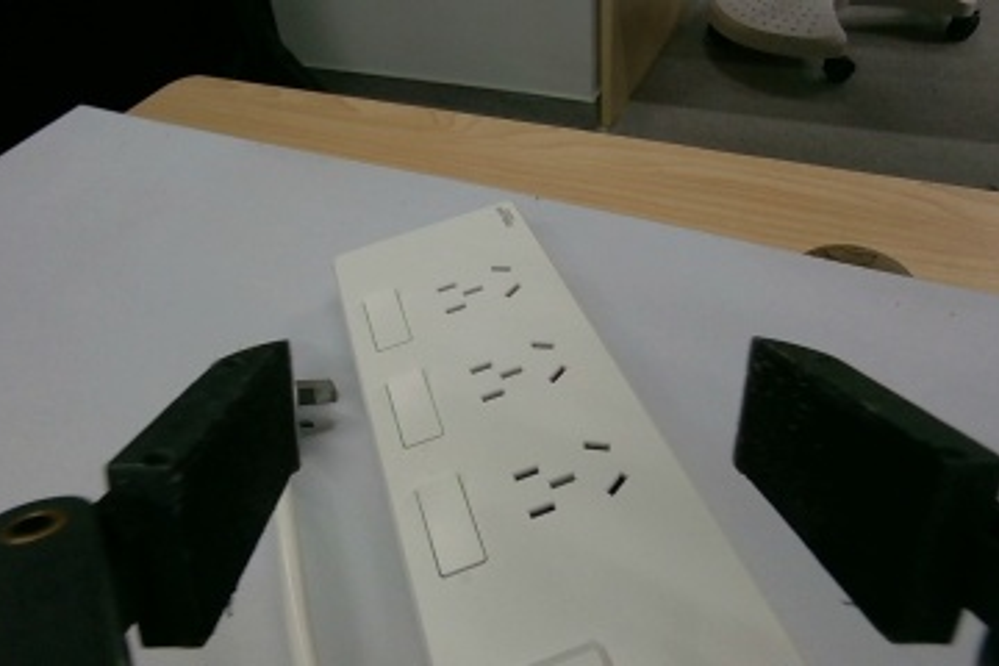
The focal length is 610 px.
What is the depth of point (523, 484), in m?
0.180
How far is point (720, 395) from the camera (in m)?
0.219
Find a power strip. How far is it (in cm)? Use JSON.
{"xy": [531, 428], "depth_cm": 19.2}
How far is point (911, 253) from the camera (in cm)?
27.4
